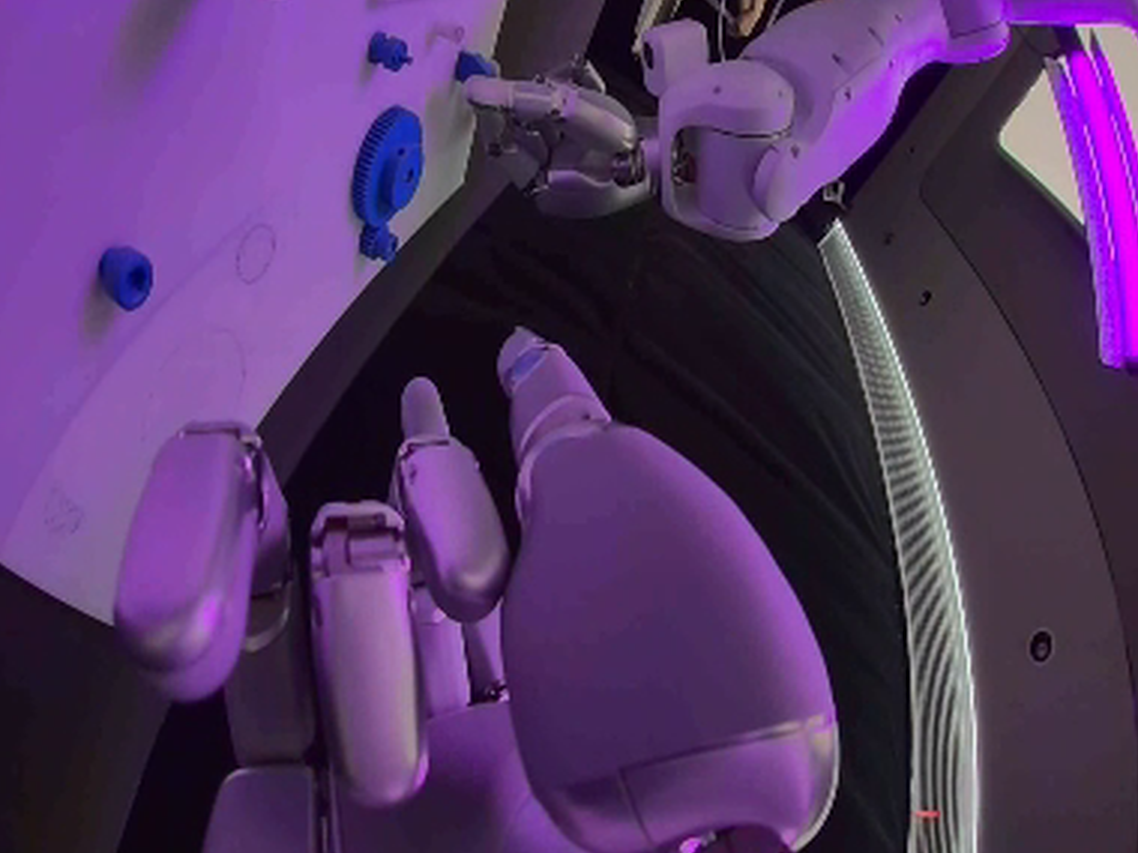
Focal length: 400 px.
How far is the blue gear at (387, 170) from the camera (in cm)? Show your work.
Physical size ≈ 7.6 cm
Edge pixels: (369, 256), (401, 110)
Apparent size = √((401 - 369)² + (256 - 110)²) = 149 px
Distance from the camera = focal length · physical size / apparent size = 400 · 7.6 / 149 = 20.4 cm
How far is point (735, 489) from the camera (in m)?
0.89
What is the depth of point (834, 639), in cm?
81.7
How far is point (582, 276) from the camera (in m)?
1.03
